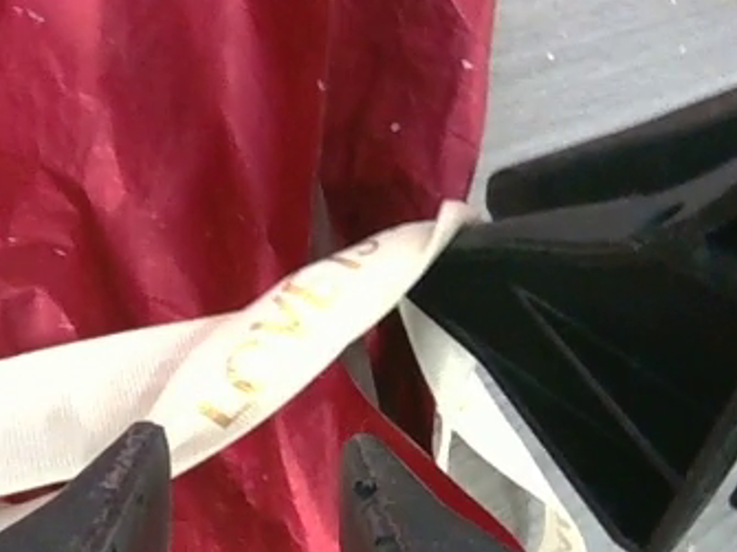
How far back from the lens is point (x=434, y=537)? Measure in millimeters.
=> 94 millimeters.
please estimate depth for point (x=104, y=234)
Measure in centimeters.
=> 20.1 centimeters.
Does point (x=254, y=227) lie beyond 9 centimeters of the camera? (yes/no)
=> Yes.
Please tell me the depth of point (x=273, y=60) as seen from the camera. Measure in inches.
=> 8.5 inches.
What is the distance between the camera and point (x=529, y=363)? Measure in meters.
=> 0.184 meters.
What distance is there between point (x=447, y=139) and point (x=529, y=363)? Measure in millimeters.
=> 59 millimeters.
